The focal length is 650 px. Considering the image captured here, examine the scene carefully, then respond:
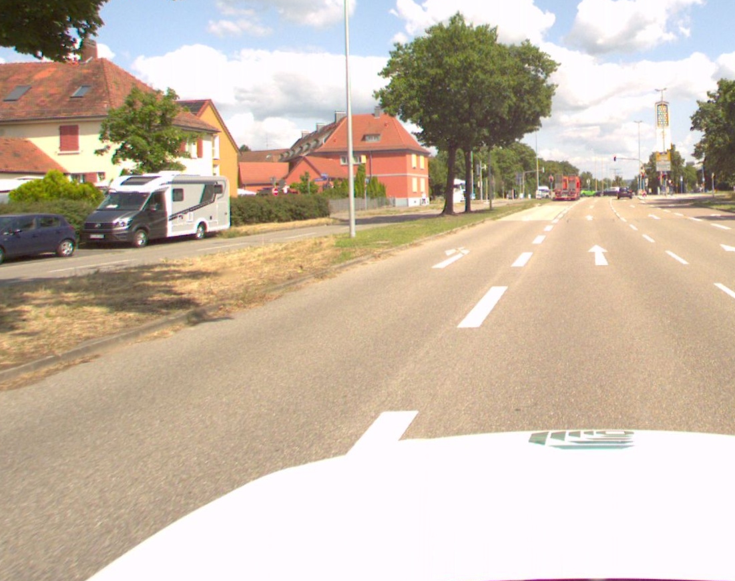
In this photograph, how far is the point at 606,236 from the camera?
64.3 feet

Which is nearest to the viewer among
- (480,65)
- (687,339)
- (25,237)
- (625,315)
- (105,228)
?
(687,339)

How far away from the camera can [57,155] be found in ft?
141

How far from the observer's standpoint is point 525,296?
9.03m

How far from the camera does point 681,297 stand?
8.25 m

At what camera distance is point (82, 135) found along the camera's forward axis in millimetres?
42065

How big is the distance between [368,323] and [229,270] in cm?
583

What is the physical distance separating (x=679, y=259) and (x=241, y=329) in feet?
29.9

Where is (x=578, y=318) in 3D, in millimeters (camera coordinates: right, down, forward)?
(2426, 385, 7324)

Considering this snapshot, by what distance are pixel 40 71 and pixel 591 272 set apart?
44.7m

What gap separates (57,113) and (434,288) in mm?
37990

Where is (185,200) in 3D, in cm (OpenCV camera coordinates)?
(-714, -394, 3092)

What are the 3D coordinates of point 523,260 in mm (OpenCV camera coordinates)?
(3409, -565, 14017)

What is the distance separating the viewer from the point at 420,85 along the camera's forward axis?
34.3 metres

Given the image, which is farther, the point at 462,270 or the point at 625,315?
the point at 462,270

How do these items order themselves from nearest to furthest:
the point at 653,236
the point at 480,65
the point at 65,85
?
the point at 653,236
the point at 480,65
the point at 65,85

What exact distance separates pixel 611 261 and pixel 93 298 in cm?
885

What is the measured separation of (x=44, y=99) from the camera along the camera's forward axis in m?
44.2

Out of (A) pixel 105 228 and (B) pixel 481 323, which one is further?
(A) pixel 105 228

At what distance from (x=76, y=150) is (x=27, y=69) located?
9.46 m

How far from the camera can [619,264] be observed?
12370mm

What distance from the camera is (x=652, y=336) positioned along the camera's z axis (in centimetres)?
625
